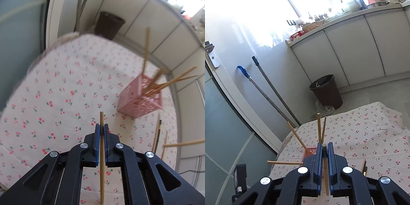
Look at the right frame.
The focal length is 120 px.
Prompt: Let's figure out how wide the brown waste bin at [327, 91] is. Give it in m. Number only.
Response: 0.221

Prompt: Work out which of the brown waste bin at [327, 91] and the cherry-print cloth at [376, 140] is closer to the camera.
Response: cherry-print cloth

Prompt: Taking depth into account, what's the distance between the cherry-print cloth at [376, 140] and the brown waste bin at [327, 91], in m? Number only.
Response: 0.745

